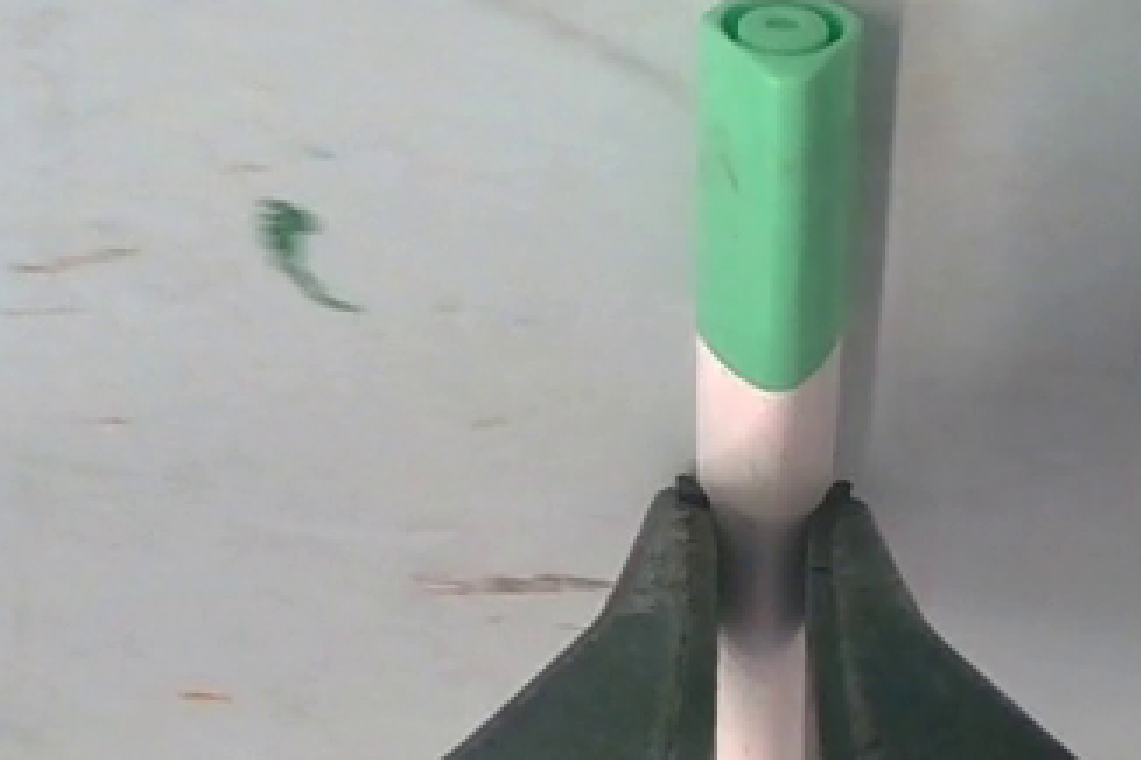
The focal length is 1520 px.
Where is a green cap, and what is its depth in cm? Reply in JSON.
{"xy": [775, 40], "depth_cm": 11.1}
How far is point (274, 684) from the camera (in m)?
0.163
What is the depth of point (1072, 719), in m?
0.179
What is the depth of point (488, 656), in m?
0.163
